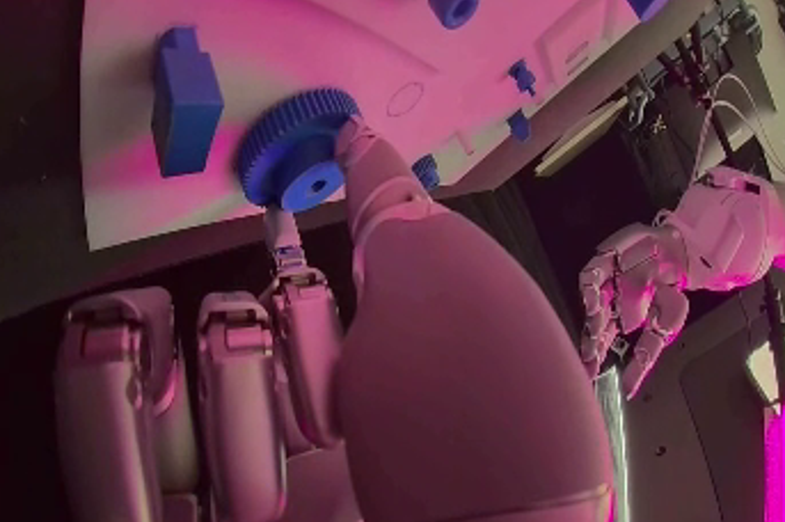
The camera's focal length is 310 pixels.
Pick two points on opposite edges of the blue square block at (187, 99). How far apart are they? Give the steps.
Actual span ≈ 3.3 cm
Edges: (187, 28), (187, 175)
Span in the image = 175 − 28 = 147 px
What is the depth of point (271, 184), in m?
0.13
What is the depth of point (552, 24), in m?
0.16
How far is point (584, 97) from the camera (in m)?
0.41
